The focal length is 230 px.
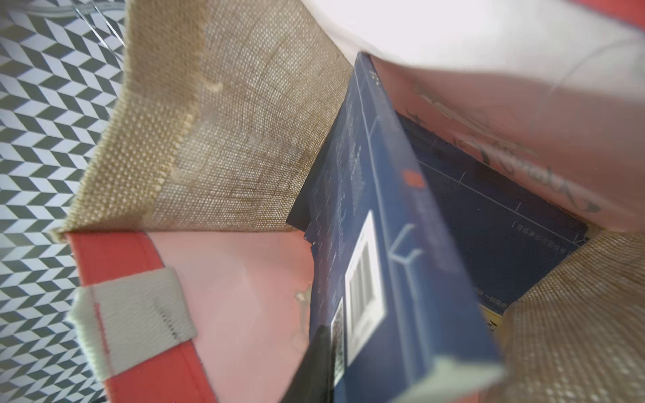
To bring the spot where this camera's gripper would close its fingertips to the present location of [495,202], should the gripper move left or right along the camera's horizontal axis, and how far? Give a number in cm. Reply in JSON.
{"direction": "right", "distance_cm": 11.4}

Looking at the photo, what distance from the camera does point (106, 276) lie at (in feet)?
0.33

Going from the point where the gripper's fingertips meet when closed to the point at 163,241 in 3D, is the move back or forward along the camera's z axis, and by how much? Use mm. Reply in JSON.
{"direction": "forward", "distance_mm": 34}

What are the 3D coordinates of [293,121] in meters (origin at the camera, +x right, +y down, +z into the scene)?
(-0.027, -0.056, 0.160)

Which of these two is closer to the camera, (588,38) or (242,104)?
(588,38)

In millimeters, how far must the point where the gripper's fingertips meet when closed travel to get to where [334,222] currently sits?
52

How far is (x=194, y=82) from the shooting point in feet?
0.36

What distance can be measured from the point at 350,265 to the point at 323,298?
1.84 inches

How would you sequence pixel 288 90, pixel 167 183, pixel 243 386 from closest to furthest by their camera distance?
pixel 243 386, pixel 167 183, pixel 288 90

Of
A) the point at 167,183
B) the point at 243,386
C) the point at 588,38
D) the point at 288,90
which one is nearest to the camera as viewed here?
the point at 588,38

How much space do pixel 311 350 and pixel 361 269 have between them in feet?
0.09

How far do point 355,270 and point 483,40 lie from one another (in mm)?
75

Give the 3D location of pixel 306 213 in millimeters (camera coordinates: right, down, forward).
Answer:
(-23, 5, 206)

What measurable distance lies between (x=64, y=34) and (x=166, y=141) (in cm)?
56.2

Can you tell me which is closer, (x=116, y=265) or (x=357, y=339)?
(x=357, y=339)

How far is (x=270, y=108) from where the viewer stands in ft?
0.47

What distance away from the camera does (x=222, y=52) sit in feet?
0.37

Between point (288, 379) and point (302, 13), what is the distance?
16.4 centimetres

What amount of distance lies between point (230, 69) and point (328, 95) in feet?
0.22

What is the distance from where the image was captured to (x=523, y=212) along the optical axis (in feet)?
0.51

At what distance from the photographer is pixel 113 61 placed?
1.523 ft

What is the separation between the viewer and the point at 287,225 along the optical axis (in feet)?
0.67

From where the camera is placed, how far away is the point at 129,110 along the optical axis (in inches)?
3.92

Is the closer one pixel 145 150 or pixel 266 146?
pixel 145 150

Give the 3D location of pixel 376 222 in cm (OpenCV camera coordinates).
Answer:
(1.3, 0.4, 6.8)

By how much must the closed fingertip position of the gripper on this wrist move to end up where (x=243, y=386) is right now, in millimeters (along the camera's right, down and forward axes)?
(-39, 22, 3)

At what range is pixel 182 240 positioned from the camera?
136 mm
